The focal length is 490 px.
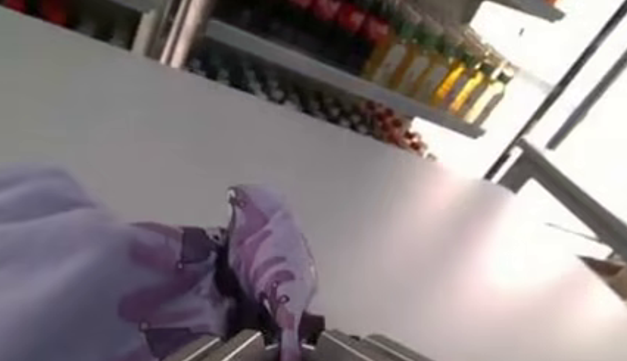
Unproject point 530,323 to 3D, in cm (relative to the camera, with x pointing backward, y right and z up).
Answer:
(-48.6, 20.7, -13.8)

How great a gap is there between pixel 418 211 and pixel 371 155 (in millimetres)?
100

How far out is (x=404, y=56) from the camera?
126.5 centimetres

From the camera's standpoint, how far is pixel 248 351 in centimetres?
19.2

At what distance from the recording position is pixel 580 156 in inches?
103.80

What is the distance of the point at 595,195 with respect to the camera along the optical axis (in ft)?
3.921

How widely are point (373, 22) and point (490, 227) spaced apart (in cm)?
69.9

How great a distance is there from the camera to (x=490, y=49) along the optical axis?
1.450 metres

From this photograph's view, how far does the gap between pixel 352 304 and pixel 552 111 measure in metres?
2.329

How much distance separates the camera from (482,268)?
0.528 metres

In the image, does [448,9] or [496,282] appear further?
[448,9]

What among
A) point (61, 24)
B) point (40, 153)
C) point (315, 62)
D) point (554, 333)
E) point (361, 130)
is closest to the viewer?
point (40, 153)

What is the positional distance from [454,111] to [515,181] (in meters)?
0.251

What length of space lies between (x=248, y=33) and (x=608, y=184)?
105.9 cm

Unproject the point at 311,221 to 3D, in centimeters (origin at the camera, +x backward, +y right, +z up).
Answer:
(-41.9, -0.3, -3.6)

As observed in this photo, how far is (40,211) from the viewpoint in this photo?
233mm

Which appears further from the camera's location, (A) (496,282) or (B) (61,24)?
(B) (61,24)

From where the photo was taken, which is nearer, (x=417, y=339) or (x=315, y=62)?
(x=417, y=339)

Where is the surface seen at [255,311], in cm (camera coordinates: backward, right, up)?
(-23.7, -2.9, -6.5)

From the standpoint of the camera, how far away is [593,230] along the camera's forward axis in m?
1.137

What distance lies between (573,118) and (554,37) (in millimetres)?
541

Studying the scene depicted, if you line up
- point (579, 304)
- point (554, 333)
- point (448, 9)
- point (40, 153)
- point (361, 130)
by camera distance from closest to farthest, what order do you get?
point (40, 153) → point (554, 333) → point (579, 304) → point (361, 130) → point (448, 9)

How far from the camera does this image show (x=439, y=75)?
1328 millimetres
